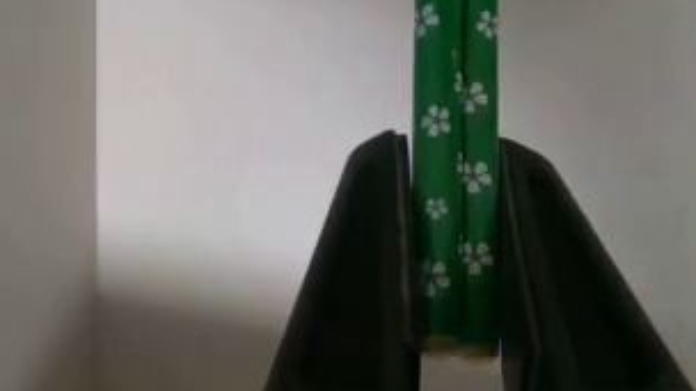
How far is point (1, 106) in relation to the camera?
18.2 centimetres

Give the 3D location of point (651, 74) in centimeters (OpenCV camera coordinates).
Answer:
(8.0, -3.2, 19.4)

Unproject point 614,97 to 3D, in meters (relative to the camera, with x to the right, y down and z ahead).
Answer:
(0.072, -0.027, 0.198)

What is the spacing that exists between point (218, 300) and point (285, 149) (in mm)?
61

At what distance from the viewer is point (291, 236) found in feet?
0.781

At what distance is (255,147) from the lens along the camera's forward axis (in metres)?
0.228

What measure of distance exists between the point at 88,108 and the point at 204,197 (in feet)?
0.141

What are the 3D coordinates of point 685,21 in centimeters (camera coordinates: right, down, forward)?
(8.6, -4.5, 18.6)

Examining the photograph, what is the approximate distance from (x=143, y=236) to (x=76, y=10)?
0.252 ft

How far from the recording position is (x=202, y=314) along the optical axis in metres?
0.257

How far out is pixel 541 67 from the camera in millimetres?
200

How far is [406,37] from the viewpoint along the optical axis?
0.204 metres

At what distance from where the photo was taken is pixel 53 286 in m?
0.222

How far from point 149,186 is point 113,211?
0.016 meters

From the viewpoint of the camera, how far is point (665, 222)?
0.209m

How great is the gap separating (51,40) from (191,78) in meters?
0.040

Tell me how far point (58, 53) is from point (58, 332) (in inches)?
3.27

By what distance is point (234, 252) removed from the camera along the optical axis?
24.4cm
